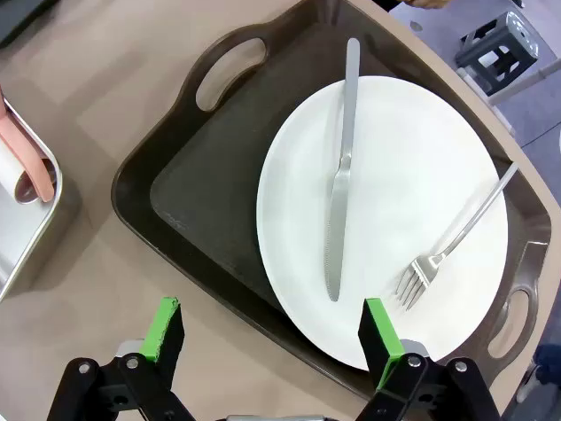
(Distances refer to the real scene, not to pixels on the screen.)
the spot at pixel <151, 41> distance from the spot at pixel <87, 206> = 159 mm
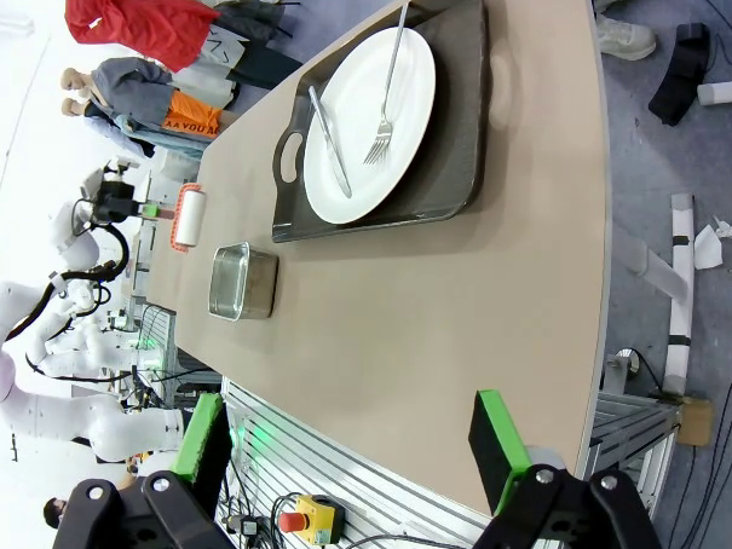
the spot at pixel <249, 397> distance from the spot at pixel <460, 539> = 702 mm
